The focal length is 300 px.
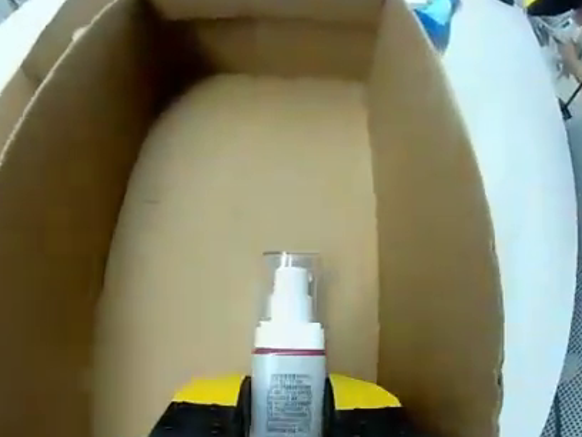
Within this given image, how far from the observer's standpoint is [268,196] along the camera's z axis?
6.37 inches

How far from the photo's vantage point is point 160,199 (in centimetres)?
15.9

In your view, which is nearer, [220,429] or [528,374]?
[220,429]

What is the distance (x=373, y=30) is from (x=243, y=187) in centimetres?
12.9

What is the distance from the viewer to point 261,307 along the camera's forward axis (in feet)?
0.452

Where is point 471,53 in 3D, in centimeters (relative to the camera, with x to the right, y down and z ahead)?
(19.9, -18.6, 25.3)

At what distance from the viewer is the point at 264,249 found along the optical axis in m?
0.150

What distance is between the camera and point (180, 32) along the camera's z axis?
6.47 inches

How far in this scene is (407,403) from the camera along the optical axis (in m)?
0.092

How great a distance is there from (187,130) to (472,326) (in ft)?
0.596

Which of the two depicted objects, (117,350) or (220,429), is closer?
(220,429)

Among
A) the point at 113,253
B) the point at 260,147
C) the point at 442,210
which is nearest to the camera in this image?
the point at 442,210

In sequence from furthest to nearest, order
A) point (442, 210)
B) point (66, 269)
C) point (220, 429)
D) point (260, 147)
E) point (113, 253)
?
point (260, 147)
point (113, 253)
point (66, 269)
point (442, 210)
point (220, 429)

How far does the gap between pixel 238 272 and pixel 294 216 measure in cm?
4.1

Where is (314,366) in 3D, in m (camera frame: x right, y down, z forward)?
(0.008, 0.052, 0.097)

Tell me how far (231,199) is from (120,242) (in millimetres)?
67

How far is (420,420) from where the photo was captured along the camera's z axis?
0.079 meters

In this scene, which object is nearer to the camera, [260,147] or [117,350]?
[117,350]

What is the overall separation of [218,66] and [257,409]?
0.210 metres

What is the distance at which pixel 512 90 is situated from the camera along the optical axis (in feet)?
0.768

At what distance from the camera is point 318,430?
3.24 inches

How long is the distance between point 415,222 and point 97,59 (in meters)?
0.171

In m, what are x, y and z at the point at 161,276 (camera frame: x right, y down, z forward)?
(-0.066, 0.029, 0.141)
